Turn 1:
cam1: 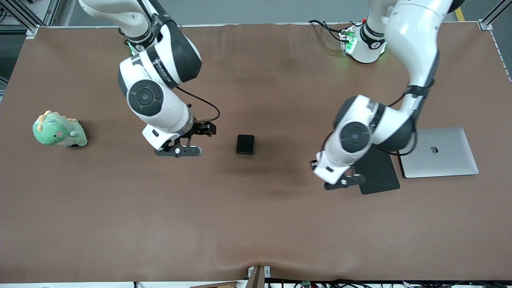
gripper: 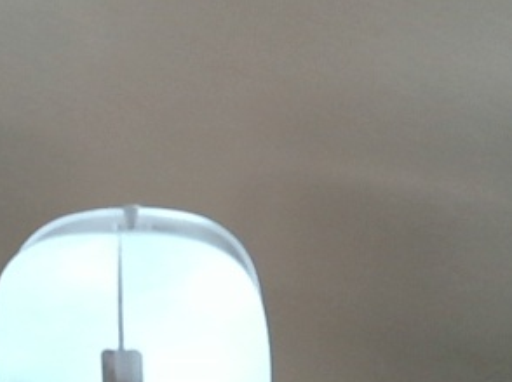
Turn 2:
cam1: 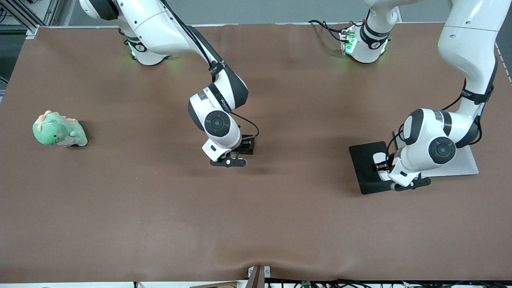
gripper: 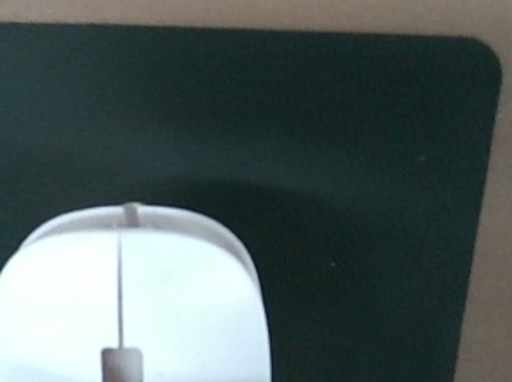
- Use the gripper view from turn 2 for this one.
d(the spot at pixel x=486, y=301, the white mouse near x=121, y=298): 12.4 cm
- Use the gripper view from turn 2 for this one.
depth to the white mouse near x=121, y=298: 12.5 cm
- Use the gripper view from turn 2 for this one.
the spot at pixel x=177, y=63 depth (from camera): 18.3 cm
